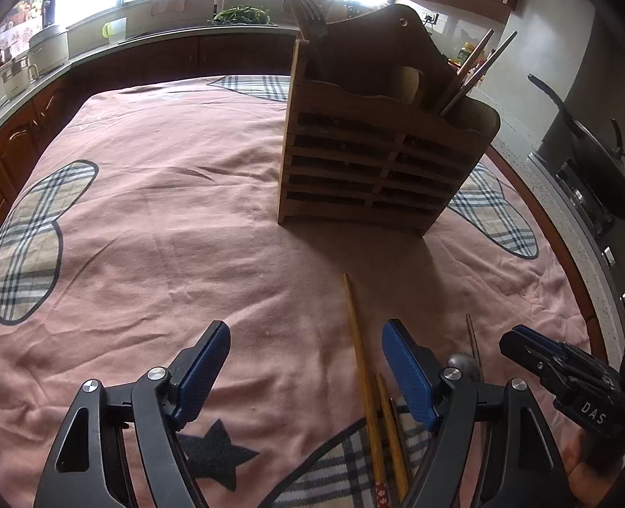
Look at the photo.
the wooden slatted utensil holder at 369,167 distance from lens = 0.165m
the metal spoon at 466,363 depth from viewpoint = 0.155m
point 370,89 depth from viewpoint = 0.160m
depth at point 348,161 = 0.160m
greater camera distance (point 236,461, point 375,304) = Point 375,304
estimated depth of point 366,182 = 0.175m
